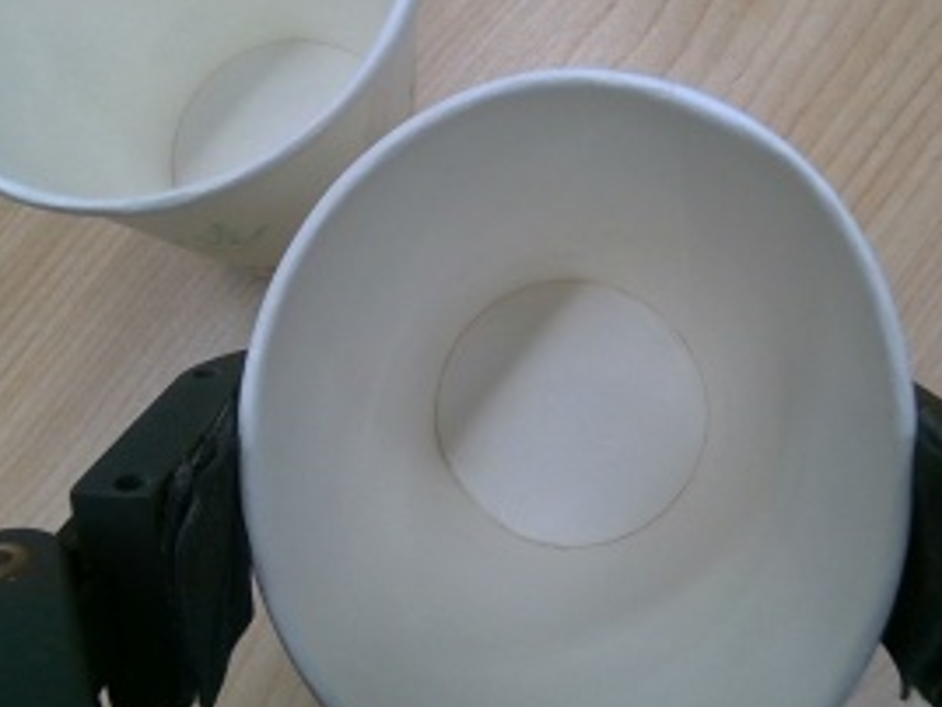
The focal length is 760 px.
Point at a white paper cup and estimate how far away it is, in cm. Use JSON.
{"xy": [572, 442], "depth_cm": 14.2}
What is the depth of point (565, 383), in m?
0.143
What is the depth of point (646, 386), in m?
0.138
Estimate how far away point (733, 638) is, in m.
0.089
